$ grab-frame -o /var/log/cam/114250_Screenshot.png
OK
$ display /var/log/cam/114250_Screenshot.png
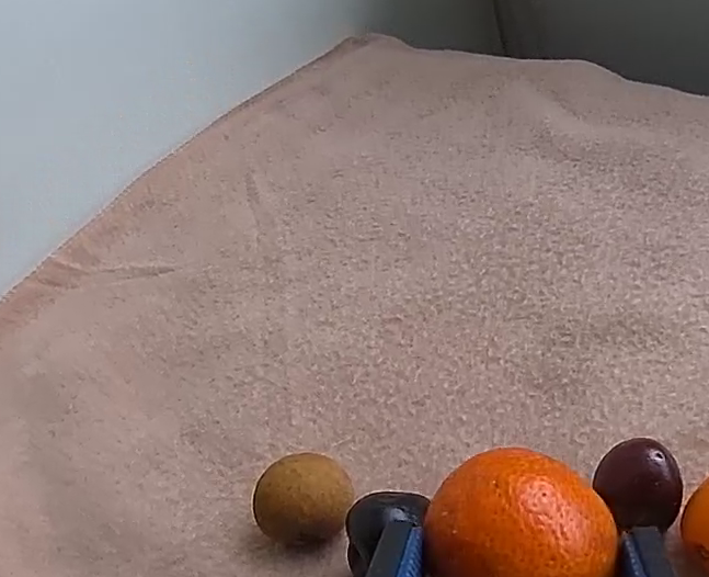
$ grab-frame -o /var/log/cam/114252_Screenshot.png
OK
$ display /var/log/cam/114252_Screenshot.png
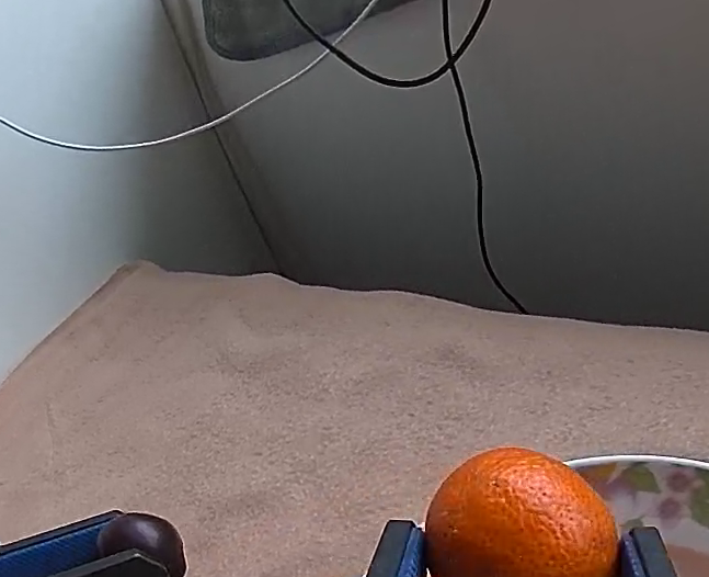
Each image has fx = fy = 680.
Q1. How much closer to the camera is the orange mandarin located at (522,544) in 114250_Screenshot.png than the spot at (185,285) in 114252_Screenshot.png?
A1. 374 millimetres

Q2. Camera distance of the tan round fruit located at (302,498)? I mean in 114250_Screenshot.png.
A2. Approx. 168 millimetres

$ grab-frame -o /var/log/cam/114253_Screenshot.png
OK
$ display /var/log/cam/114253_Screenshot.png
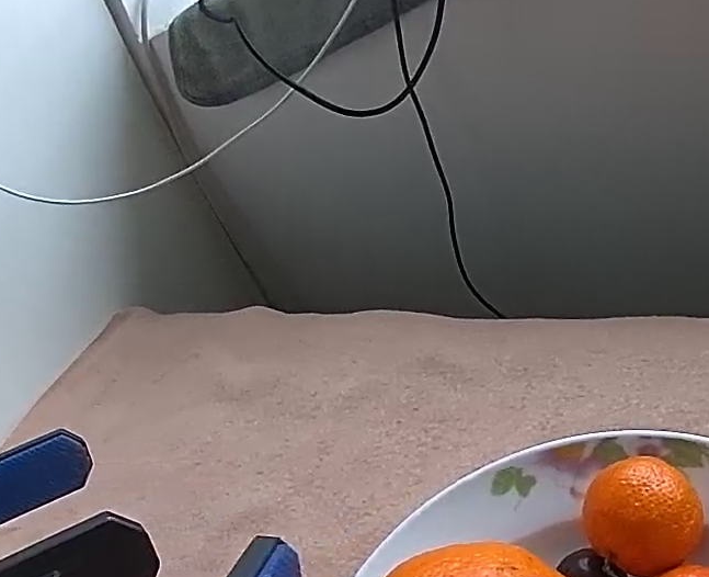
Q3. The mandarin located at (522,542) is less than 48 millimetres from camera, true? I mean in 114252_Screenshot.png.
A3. No

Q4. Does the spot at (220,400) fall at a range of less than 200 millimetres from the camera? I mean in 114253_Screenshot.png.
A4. No

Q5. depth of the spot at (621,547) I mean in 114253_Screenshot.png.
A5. Approx. 169 millimetres

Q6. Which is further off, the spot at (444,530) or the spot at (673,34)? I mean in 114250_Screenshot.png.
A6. The spot at (673,34)

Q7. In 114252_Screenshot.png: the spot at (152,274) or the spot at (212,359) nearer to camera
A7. The spot at (212,359)

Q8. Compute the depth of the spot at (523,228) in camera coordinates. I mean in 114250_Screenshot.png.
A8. Approx. 237 millimetres

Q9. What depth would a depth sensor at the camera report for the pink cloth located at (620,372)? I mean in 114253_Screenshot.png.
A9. Approx. 273 millimetres

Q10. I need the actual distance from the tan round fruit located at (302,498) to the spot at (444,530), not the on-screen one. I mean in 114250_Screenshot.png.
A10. Approx. 66 millimetres

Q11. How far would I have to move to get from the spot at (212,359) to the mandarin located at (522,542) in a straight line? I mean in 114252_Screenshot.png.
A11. Approx. 306 millimetres

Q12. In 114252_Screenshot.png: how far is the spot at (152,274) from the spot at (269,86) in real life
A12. Approx. 172 millimetres

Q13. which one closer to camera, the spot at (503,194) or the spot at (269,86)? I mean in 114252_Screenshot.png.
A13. The spot at (503,194)

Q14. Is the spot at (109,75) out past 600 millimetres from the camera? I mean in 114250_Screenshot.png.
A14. No

